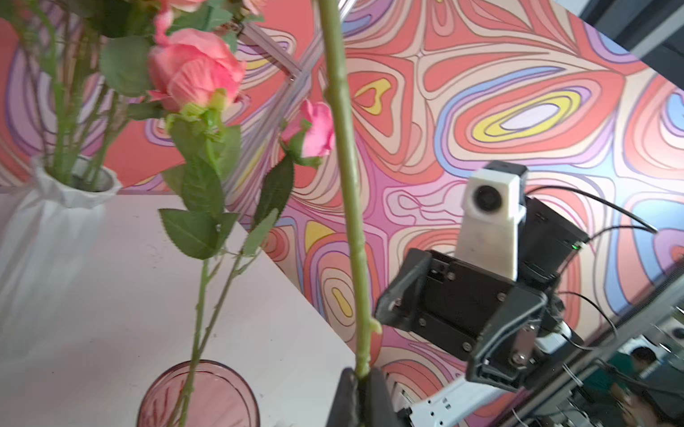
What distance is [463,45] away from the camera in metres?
0.746

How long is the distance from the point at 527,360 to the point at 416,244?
611 millimetres

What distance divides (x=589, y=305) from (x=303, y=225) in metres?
0.763

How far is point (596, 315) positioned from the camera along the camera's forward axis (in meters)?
0.670

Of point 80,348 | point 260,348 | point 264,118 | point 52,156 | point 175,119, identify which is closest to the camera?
point 175,119

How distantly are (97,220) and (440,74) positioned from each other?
756 millimetres

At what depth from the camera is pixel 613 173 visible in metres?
0.646

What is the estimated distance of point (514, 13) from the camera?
2.304 feet

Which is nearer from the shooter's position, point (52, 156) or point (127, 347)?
point (52, 156)

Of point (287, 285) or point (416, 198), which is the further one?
point (287, 285)

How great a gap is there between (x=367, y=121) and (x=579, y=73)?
0.508 meters

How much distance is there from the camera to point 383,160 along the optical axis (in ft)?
2.722

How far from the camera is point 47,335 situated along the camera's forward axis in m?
0.419

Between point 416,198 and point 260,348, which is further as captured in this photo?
point 416,198

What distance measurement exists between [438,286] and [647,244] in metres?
0.709

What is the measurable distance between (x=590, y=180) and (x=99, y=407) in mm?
966

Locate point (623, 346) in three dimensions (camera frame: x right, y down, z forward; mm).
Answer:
(632, 280, 637)

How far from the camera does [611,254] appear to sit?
0.656 meters

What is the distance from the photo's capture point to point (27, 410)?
355 mm

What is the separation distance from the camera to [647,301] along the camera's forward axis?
62.2cm

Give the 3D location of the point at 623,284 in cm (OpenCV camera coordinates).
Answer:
(64.4, 15.3, 65.1)

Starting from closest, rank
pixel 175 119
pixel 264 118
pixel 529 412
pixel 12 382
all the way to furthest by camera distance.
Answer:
1. pixel 175 119
2. pixel 12 382
3. pixel 529 412
4. pixel 264 118

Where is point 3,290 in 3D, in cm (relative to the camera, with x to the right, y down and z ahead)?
(-34.6, 7.4, 32.7)
